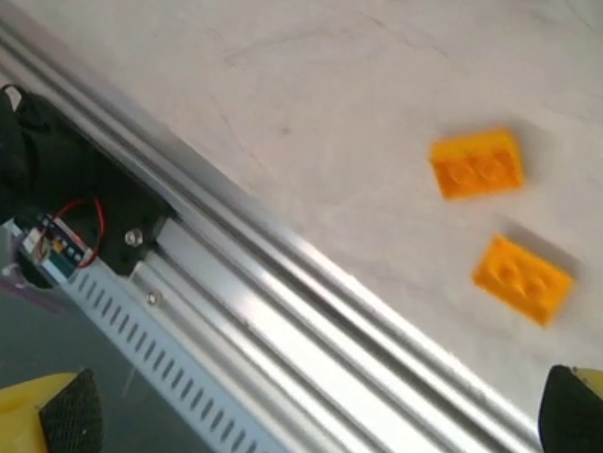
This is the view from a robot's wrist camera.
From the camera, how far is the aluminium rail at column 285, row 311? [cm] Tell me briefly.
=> 41.8 cm or so.
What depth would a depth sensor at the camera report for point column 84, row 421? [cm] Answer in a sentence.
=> I'd say 9.1 cm.
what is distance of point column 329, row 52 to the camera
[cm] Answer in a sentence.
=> I'd say 40.8 cm.
